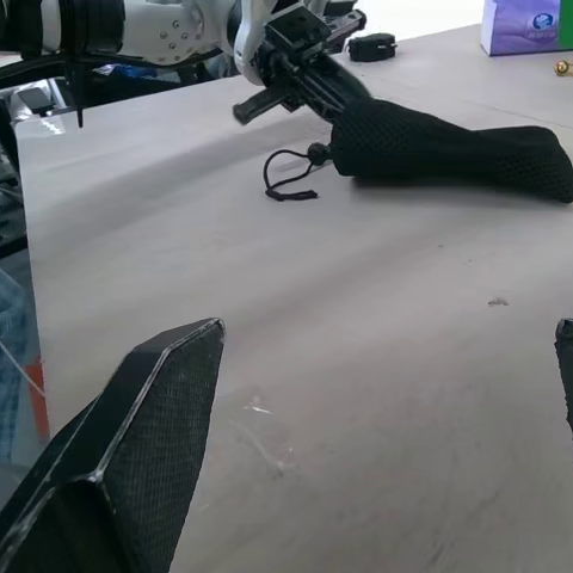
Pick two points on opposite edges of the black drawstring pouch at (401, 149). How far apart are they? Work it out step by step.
True size ≈ 16.7 cm
Edge pixels: (309, 149), (565, 151)
Size in the image = √((565 − 309)² + (151 − 149)²) = 256 px
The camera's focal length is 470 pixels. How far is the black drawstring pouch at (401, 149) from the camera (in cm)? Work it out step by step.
Depth = focal length × true size ÷ size in the image = 470 × 16.7 ÷ 256 = 30.7 cm
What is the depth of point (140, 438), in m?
0.063
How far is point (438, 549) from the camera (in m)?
0.123
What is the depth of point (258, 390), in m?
0.175
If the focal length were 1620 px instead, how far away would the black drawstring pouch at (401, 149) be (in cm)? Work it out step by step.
Depth = focal length × true size ÷ size in the image = 1620 × 16.7 ÷ 256 = 105.7 cm
